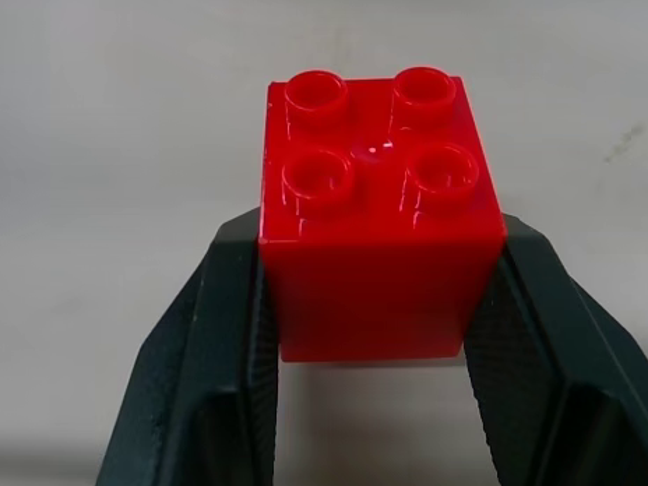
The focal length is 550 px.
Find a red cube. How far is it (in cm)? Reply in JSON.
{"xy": [381, 224], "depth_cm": 7.0}
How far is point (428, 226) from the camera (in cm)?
7.0
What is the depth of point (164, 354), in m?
0.06
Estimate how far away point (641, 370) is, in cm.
6.1
